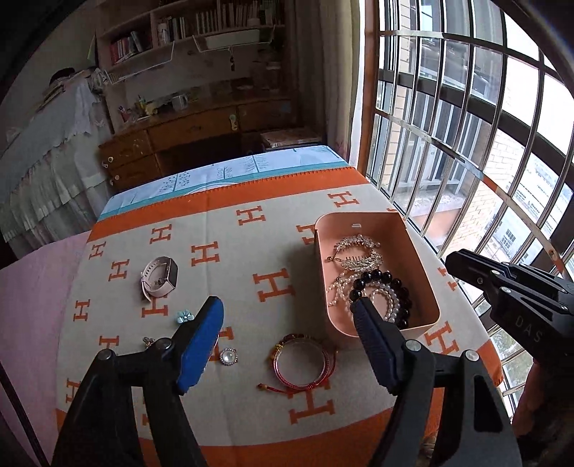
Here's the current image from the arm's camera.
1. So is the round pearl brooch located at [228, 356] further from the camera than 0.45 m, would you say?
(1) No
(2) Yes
1
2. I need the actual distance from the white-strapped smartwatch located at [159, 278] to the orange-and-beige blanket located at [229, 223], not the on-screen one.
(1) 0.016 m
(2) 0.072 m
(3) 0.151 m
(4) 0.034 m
3
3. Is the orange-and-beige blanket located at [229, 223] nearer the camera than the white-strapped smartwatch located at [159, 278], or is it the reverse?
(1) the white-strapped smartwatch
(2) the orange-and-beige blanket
1
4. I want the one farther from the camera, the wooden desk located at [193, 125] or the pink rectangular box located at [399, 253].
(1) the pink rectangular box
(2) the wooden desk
2
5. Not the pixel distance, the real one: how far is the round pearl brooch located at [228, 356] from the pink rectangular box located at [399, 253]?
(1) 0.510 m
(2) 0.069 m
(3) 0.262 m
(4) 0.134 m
3
